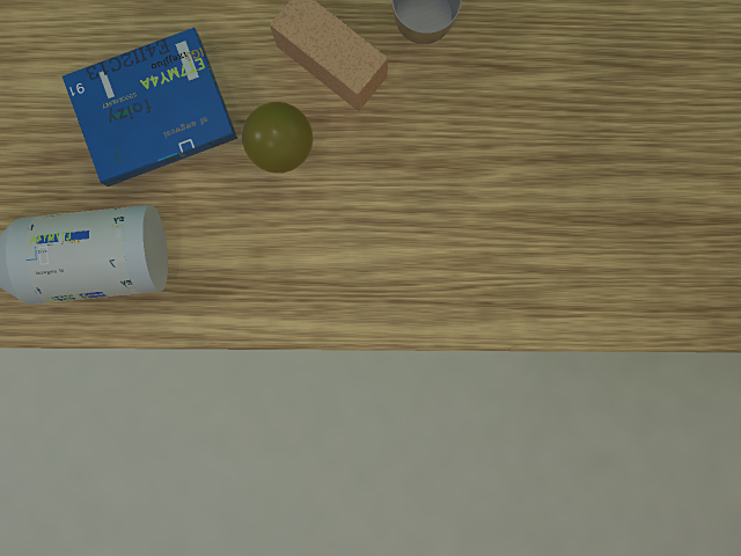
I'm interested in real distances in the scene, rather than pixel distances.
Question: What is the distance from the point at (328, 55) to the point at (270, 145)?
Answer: roughly 85mm

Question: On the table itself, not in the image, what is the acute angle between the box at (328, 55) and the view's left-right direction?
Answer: roughly 39°

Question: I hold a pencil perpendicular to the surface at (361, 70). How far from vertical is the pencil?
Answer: roughly 0°

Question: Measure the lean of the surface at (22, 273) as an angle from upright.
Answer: roughly 68°

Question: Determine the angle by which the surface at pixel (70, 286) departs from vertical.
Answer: roughly 41°

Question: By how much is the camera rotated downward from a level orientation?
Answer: roughly 87°

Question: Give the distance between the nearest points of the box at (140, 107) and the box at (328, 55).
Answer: roughly 58mm

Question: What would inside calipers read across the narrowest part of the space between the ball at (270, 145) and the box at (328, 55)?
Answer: roughly 35mm

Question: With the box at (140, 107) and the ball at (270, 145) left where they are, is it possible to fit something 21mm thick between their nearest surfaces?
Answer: no

